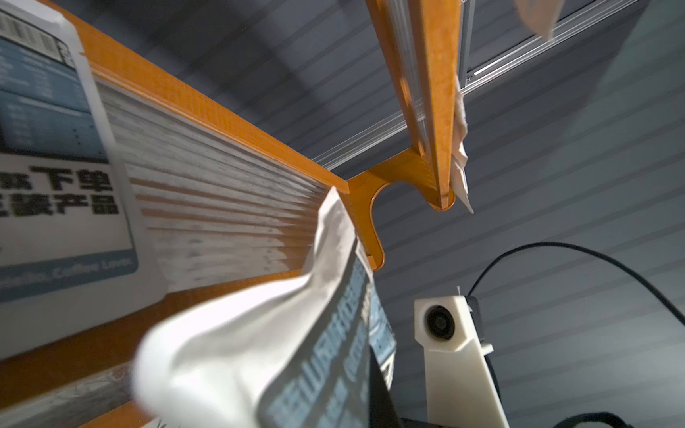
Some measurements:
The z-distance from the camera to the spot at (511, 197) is 0.61 meters.
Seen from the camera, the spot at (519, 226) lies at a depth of 0.60 meters.
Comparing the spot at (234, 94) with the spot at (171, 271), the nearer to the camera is the spot at (171, 271).
